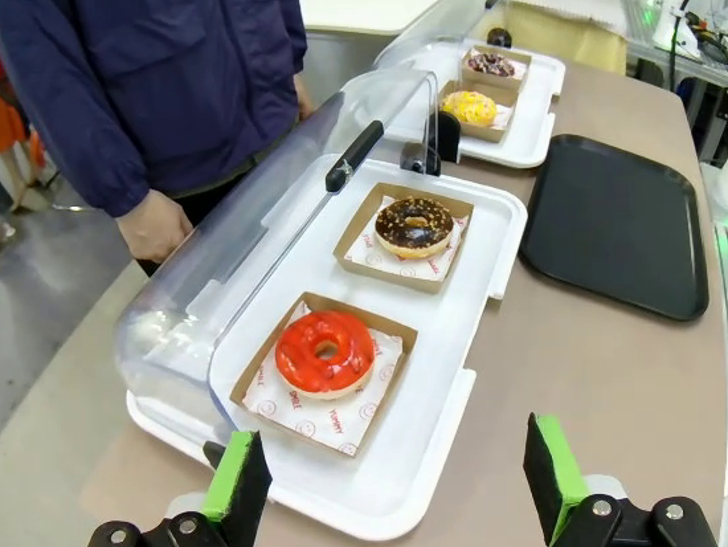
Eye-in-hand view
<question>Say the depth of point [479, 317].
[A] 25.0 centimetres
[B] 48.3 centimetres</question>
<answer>B</answer>
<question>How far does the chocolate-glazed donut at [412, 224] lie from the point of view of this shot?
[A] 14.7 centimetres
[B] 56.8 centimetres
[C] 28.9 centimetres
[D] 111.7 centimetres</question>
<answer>B</answer>
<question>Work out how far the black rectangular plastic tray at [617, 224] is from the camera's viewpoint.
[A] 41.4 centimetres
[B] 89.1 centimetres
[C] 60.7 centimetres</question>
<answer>C</answer>
